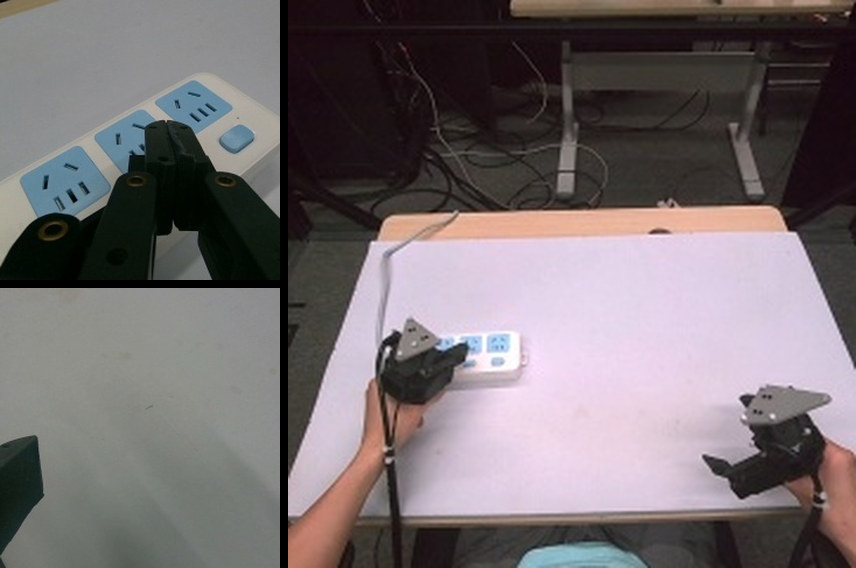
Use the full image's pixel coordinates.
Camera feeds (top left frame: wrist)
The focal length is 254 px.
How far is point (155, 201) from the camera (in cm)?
6.9
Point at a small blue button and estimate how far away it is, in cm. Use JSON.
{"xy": [237, 138], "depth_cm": 13.1}
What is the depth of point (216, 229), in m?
0.07
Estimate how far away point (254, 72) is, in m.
0.21
